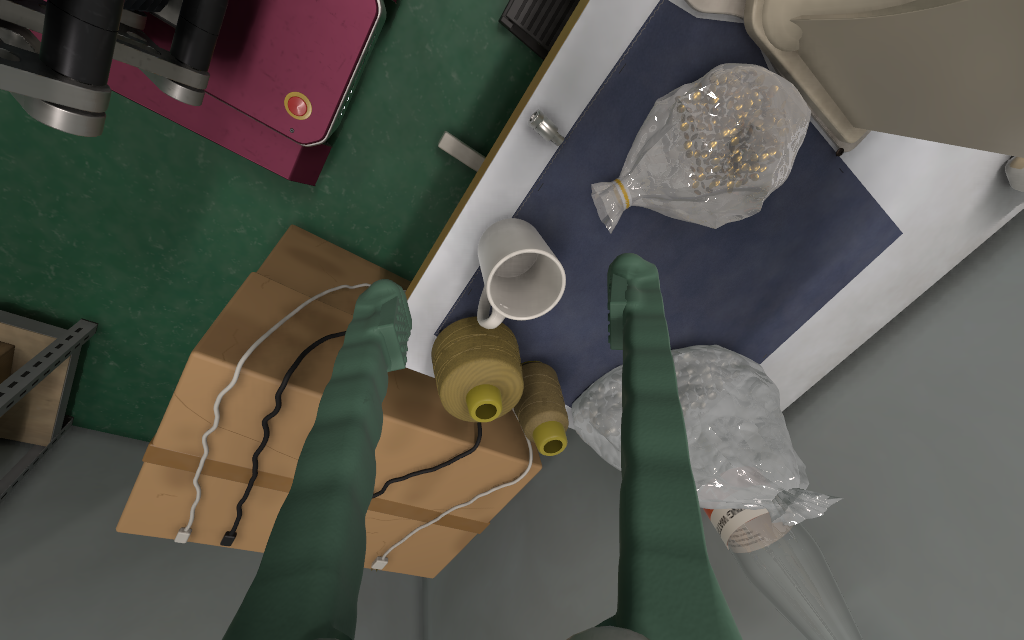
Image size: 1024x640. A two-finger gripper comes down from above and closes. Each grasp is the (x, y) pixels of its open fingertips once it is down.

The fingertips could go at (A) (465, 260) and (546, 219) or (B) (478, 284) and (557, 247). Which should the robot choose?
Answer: B

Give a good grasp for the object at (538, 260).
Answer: [[481, 290], [560, 253]]

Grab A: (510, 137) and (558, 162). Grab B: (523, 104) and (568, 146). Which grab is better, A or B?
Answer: B

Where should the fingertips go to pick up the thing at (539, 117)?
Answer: [[533, 144], [557, 111]]

